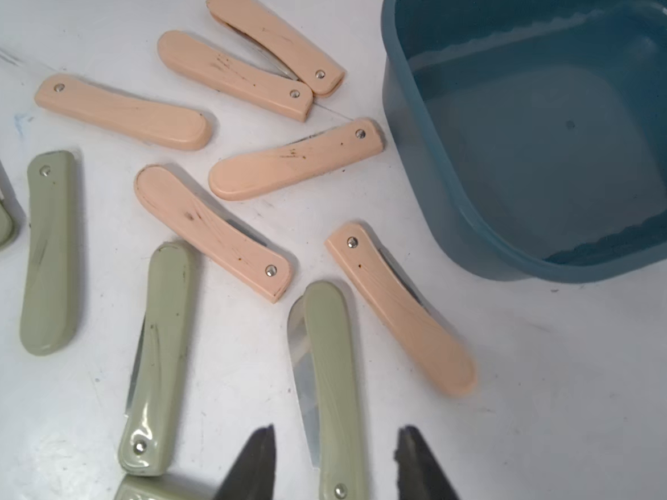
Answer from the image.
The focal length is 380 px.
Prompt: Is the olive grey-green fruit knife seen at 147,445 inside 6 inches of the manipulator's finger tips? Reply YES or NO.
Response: YES.

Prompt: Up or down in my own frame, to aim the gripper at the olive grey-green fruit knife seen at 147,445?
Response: Down.

